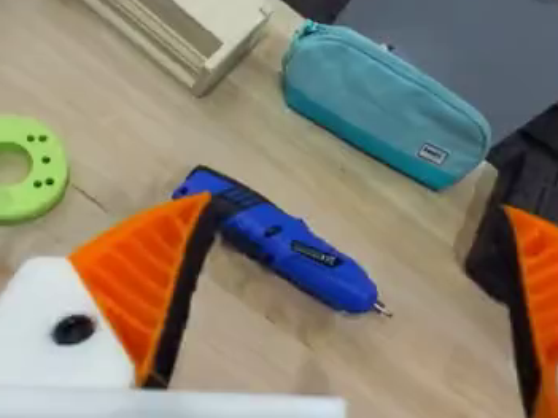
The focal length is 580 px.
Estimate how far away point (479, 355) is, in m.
0.60
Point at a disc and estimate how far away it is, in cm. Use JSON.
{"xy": [5, 169], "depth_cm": 46.8}
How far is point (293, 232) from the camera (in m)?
0.52
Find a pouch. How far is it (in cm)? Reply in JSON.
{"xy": [385, 104], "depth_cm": 59.0}
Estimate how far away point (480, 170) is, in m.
0.70
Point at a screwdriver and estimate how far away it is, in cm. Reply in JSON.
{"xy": [279, 255], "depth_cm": 50.6}
